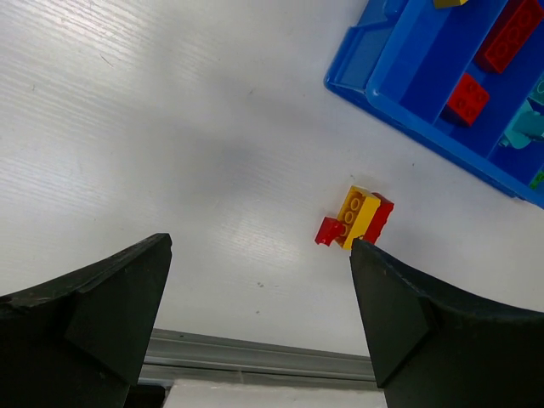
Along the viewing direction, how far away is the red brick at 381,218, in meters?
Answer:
0.361 meters.
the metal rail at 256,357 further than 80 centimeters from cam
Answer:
no
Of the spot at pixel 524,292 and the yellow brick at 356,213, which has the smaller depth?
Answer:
The yellow brick at 356,213, it seems.
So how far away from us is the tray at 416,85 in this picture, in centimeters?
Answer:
Around 32.2 centimeters.
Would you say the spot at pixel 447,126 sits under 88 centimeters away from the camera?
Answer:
yes
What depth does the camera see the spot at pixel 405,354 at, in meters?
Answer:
It's 0.089 meters away.
